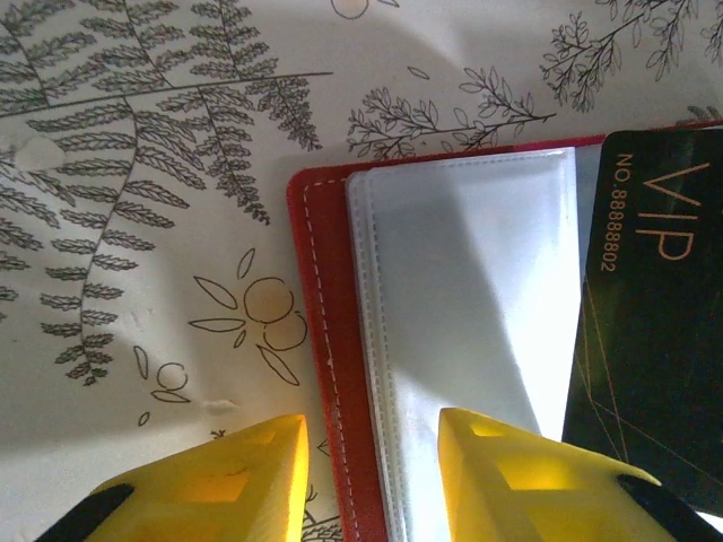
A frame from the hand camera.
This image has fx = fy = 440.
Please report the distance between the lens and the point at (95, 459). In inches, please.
3.4 in
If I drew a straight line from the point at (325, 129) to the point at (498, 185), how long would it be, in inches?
1.6 in
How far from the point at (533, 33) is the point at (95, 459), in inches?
5.5 in
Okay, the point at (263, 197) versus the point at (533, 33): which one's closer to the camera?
the point at (263, 197)
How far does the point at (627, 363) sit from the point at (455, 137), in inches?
2.6 in
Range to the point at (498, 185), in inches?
3.8 in
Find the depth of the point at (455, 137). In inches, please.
4.2 in
